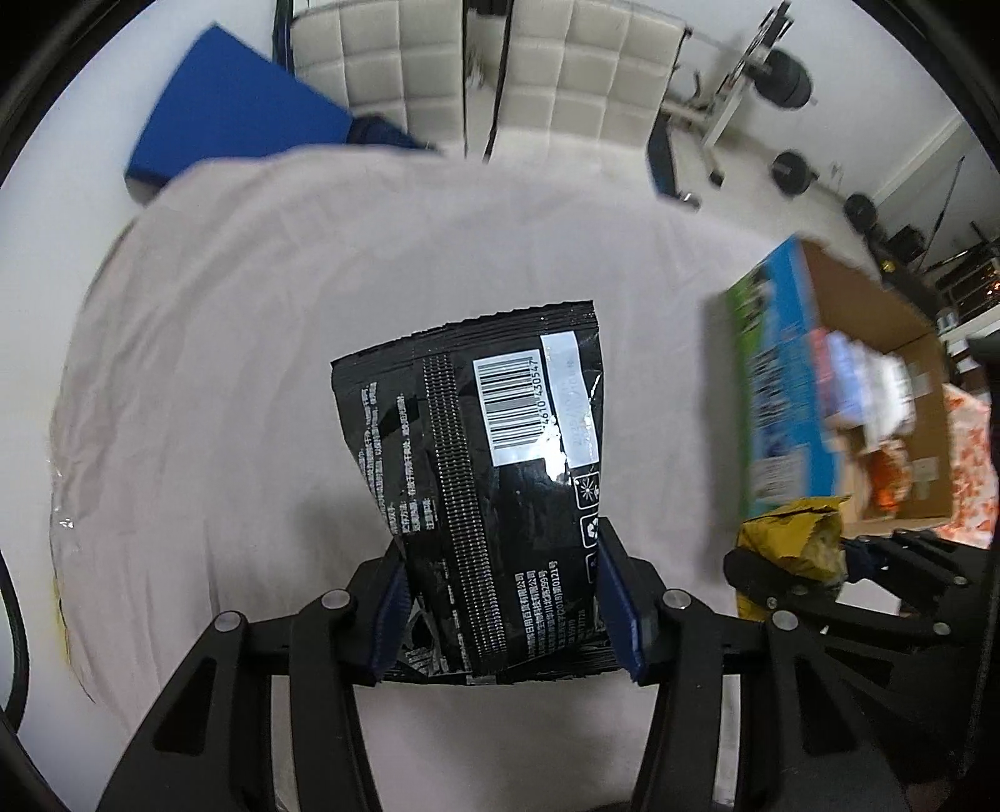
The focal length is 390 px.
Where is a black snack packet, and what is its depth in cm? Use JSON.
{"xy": [470, 424], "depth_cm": 10.1}
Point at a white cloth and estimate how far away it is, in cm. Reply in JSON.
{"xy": [210, 486], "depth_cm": 25.0}
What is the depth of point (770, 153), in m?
1.461
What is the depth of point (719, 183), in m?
1.356
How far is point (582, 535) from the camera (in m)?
0.101
